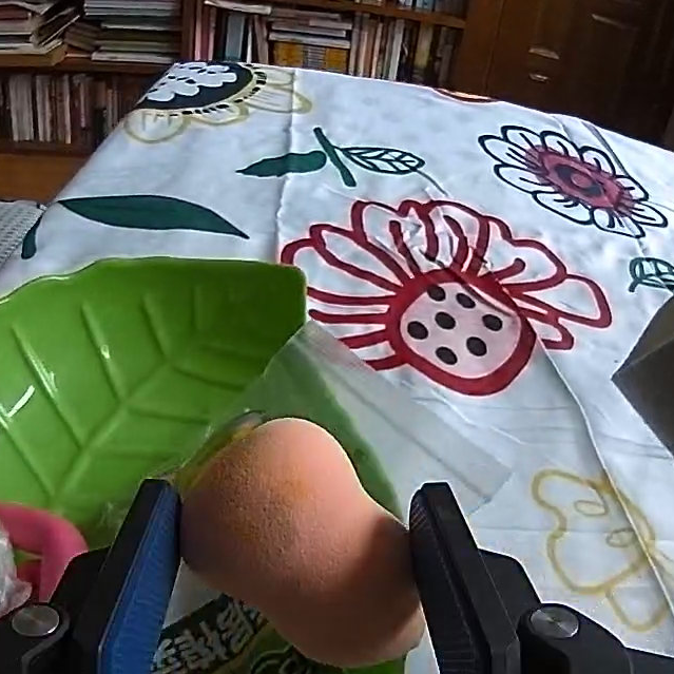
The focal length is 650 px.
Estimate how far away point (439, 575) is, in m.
0.096
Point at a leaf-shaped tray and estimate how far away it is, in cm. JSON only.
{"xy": [78, 385], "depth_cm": 24.3}
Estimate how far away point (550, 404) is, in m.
0.277
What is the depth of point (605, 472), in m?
0.250
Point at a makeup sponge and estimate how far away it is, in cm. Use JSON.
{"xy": [283, 527], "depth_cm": 10.9}
